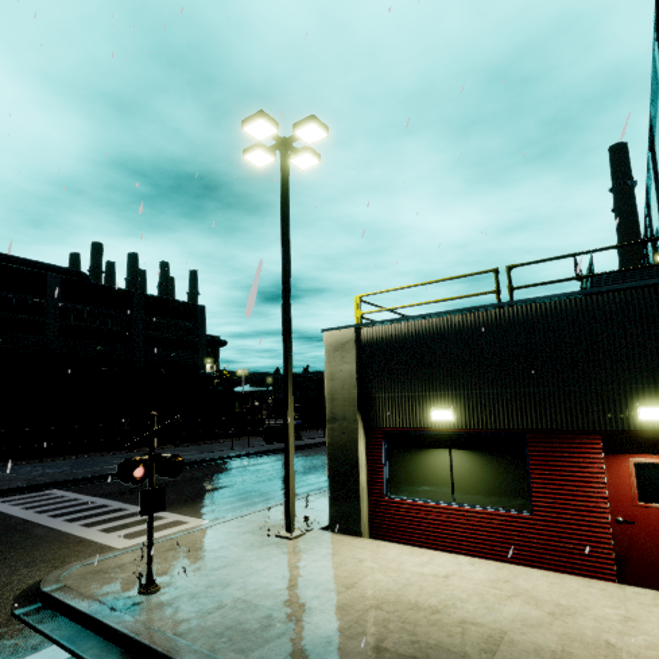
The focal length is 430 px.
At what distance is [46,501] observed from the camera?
15511 millimetres

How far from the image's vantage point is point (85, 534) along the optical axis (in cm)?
1131

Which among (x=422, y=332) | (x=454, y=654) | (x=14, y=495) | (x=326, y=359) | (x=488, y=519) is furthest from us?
(x=14, y=495)

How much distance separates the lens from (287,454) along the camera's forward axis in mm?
10151

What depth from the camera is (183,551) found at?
896cm

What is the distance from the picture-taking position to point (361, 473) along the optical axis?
32.4ft

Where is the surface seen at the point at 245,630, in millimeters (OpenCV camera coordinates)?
(-1154, 4142, 5734)

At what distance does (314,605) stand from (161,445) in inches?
1241

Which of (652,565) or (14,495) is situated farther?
(14,495)

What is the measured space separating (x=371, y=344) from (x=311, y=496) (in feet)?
21.8

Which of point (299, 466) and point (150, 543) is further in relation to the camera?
point (299, 466)

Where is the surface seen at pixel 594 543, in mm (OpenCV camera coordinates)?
(4574, 3713, 7354)

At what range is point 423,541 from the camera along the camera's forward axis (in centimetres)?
903

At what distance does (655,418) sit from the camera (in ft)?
23.0

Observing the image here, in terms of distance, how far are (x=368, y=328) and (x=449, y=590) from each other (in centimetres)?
569

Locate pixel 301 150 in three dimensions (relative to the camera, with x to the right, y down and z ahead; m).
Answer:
(-0.79, -4.87, 12.02)

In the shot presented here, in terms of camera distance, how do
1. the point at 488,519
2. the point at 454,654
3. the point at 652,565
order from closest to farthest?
the point at 454,654, the point at 652,565, the point at 488,519

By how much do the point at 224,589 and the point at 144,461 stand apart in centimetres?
254

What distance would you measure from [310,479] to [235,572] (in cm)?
1149

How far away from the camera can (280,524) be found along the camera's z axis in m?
10.9

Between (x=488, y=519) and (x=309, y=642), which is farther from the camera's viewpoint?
(x=488, y=519)

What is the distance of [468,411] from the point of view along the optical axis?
349 inches

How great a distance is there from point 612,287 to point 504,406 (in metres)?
2.81
